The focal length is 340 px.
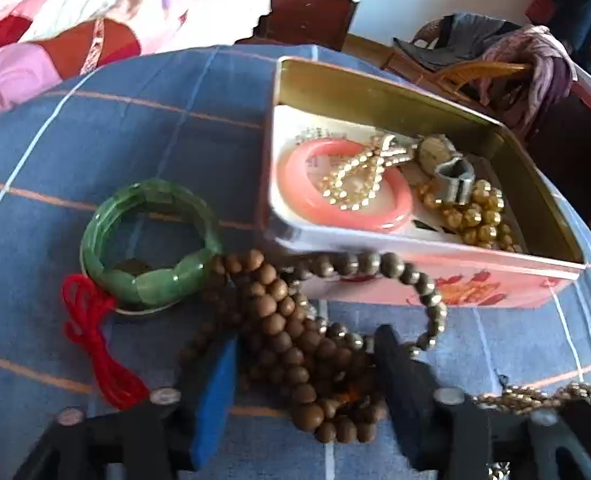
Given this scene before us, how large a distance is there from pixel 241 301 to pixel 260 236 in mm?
25

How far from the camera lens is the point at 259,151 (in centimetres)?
19.7

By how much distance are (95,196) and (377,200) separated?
0.15 m

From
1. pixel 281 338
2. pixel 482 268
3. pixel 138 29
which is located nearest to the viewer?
pixel 281 338

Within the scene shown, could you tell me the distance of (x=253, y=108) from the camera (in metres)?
0.22

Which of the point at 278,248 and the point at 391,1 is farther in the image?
the point at 391,1

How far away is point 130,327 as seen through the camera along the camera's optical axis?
11.7 centimetres

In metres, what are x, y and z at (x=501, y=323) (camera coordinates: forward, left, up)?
(0.161, -0.118, -0.047)

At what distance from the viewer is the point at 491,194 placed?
189 millimetres

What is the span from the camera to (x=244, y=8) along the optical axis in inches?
47.18

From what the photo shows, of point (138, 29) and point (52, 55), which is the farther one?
point (138, 29)

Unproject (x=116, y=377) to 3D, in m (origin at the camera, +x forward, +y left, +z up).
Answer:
(0.100, 0.065, -0.049)

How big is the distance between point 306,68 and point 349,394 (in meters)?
0.19

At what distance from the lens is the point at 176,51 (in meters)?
0.24

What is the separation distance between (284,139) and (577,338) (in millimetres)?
249

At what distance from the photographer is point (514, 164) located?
0.720 ft

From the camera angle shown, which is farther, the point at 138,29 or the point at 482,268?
the point at 138,29

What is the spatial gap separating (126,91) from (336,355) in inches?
8.39

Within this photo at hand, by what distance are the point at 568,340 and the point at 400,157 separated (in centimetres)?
17.6

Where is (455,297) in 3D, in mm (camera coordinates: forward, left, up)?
(151, -79, -28)

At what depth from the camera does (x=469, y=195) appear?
0.604 feet

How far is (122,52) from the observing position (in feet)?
1.49

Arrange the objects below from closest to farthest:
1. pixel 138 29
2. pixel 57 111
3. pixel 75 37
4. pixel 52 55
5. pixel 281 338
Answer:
pixel 281 338
pixel 57 111
pixel 52 55
pixel 75 37
pixel 138 29
